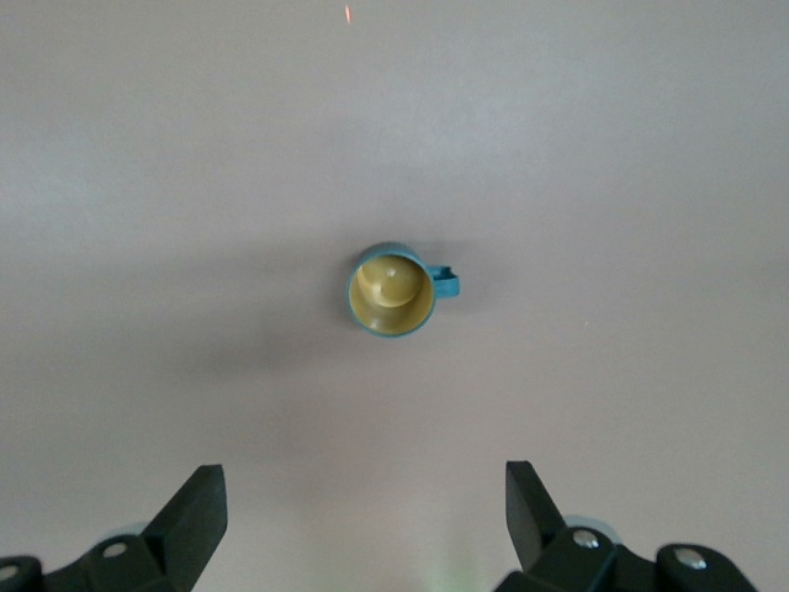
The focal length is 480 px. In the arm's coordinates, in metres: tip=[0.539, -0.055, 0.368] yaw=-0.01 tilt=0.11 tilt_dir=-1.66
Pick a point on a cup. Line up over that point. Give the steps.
Cup: pixel (392, 290)
Where the gripper would land: (386, 279)
Error right in the image: about 0.006 m
Error up in the image: about -0.012 m
Image right, in the arm's axes = (cos(yaw), sin(yaw)) = (cos(-0.01), sin(-0.01)) = (1.000, -0.010)
Image up, in the arm's axes = (-sin(yaw), cos(yaw)) = (0.010, 1.000)
Move = error right * image right + error up * image up = 0.006 * (1.000, -0.010) + (-0.012) * (0.010, 1.000) = (0.006, -0.012) m
Goal = tip + move = (0.539, -0.055) + (0.006, -0.012) = (0.545, -0.067) m
Length of the move = sqrt(0.006^2 + (-0.012)^2) = 0.013 m
Already lined up (within 0.02 m)? 0.013 < 0.02, so yes
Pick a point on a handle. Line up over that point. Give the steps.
Handle: pixel (445, 280)
Where the gripper would land: (386, 279)
Error right in the image: about 0.057 m
Error up in the image: about 0.009 m
Image right, in the arm's axes = (cos(yaw), sin(yaw)) = (cos(-0.01), sin(-0.01)) = (1.000, -0.010)
Image up, in the arm's axes = (-sin(yaw), cos(yaw)) = (0.010, 1.000)
Move = error right * image right + error up * image up = 0.057 * (1.000, -0.010) + 0.009 * (0.010, 1.000) = (0.057, 0.008) m
Goal = tip + move = (0.539, -0.055) + (0.057, 0.008) = (0.596, -0.047) m
Length of the move = sqrt(0.057^2 + 0.008^2) = 0.058 m
Already lined up (within 0.02 m)? 0.058 >= 0.02, so no
